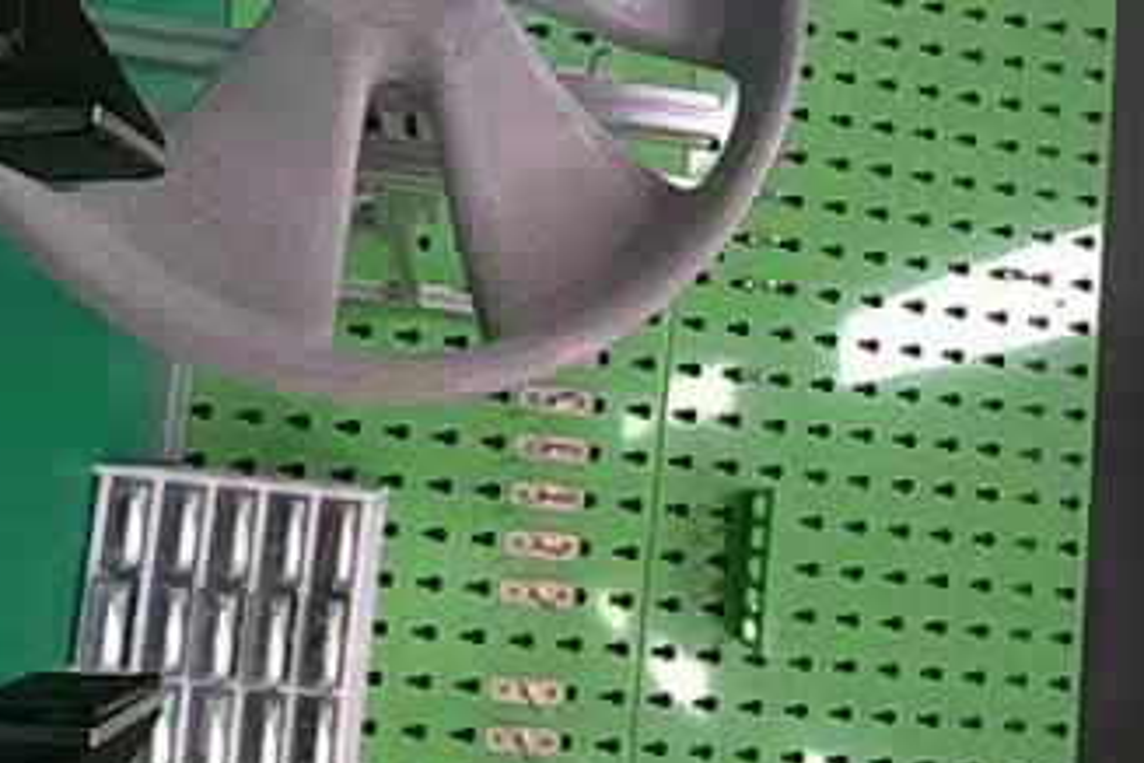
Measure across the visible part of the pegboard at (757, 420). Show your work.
Physical size ≈ 98.3 cm
Opposite edges: (194, 420), (1089, 420)
Apparent size = 1089 − 194 = 895 px
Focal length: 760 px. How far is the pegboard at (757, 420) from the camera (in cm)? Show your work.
Depth = focal length × physical size / apparent size = 760 × 98.3 / 895 = 83.5 cm
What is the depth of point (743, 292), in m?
0.824
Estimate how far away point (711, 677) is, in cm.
79.8
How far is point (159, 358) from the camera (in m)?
0.710
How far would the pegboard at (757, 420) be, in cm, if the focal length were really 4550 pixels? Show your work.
Depth = focal length × physical size / apparent size = 4550 × 98.3 / 895 = 499.7 cm
